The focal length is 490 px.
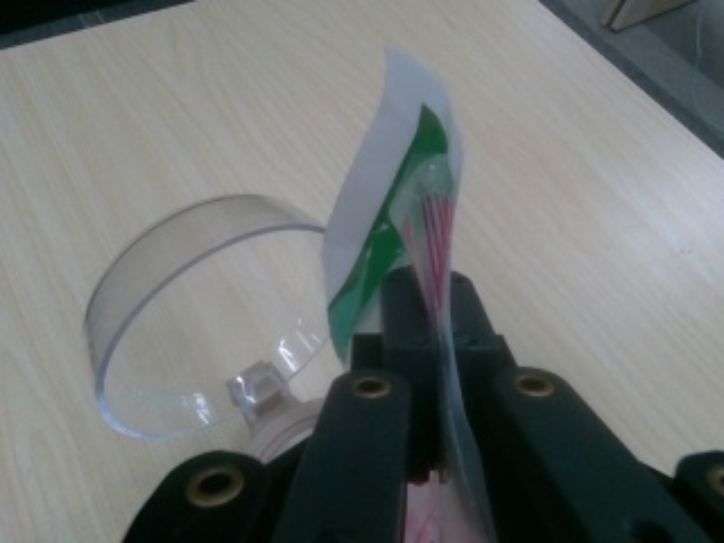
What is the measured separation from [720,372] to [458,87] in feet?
0.938

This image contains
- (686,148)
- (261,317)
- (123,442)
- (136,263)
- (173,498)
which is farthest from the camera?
(686,148)

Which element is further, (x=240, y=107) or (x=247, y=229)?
(x=240, y=107)

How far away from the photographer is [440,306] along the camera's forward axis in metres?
0.088

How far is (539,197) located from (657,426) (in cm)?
17.2

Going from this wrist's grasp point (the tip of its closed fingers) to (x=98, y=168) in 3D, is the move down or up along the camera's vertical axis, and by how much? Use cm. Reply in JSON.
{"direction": "up", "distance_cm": 7.5}

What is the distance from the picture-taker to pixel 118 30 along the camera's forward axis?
0.391 m

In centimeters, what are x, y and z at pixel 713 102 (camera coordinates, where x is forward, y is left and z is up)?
(143.4, -105.4, 50.5)

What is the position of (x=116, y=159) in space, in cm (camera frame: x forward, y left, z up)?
(33.6, 16.6, 7.6)

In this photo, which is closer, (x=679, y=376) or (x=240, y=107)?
(x=679, y=376)

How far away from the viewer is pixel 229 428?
264 mm

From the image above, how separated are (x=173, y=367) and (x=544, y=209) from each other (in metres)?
0.273

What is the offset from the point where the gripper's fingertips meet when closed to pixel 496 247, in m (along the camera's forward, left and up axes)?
(0.227, -0.082, 0.023)

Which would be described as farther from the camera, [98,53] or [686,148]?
[686,148]

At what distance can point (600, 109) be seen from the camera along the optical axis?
421 millimetres

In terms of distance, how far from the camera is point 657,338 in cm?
32.0

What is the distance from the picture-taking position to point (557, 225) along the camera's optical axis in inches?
13.95

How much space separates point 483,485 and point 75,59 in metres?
0.427

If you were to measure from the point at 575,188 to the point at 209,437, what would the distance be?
1.014 feet

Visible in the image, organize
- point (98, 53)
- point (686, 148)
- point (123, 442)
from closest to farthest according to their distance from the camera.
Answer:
1. point (123, 442)
2. point (98, 53)
3. point (686, 148)

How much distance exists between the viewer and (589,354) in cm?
30.9

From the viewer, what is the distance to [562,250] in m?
0.345

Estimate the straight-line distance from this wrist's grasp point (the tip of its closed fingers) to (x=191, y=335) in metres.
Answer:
0.207

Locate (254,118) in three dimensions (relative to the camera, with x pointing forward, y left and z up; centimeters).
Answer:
(36.7, 7.9, 11.3)

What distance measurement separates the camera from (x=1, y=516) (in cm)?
23.4

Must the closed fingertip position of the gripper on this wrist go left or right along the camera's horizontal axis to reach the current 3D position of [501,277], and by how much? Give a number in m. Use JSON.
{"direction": "right", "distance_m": 0.082}

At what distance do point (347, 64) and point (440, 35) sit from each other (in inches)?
3.84
